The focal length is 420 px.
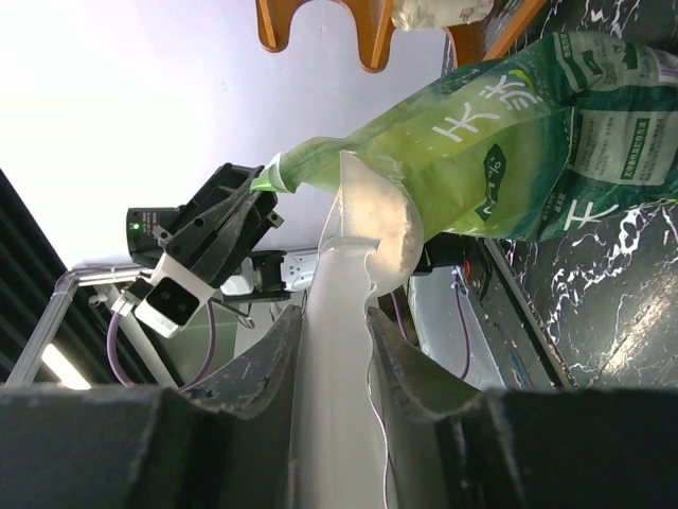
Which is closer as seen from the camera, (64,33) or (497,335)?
(497,335)

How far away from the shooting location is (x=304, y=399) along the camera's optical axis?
11.0 cm

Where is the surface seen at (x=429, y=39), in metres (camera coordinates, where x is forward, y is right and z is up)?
(0.749, 0.157, 0.398)

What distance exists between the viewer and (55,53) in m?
0.721

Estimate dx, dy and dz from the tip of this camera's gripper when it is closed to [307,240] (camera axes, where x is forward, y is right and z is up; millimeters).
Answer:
(923, -89, 68)

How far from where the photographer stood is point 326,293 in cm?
13.9

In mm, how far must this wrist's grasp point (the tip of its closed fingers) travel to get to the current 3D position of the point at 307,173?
156

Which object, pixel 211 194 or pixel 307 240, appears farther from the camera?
pixel 307 240

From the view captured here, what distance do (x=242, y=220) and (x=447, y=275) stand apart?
23.36 inches

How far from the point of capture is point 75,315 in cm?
296.7

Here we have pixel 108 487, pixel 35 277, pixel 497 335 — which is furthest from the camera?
pixel 35 277

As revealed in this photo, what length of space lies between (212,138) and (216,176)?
52.3cm

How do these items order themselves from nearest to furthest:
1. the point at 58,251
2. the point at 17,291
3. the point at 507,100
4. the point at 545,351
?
1. the point at 507,100
2. the point at 545,351
3. the point at 58,251
4. the point at 17,291

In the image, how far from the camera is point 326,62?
76.5cm

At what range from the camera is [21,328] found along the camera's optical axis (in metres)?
2.388

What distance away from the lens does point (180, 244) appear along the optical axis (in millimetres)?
364

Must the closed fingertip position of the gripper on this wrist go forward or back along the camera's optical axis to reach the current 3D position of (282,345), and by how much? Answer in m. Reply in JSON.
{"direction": "back", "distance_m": 0.048}

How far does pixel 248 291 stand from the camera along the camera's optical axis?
0.738m

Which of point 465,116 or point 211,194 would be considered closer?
point 465,116

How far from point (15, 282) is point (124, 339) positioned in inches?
54.99

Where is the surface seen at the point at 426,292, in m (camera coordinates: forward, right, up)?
(1.054, 0.211, -0.084)

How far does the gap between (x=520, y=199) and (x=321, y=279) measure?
16.8cm

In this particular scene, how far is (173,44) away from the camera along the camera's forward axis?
723 millimetres

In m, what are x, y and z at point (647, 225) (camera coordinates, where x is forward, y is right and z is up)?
(0.319, 0.237, 0.026)

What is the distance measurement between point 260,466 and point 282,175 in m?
0.246

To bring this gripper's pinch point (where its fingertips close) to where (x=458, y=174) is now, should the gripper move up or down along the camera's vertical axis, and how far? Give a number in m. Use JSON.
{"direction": "up", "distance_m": 0.067}
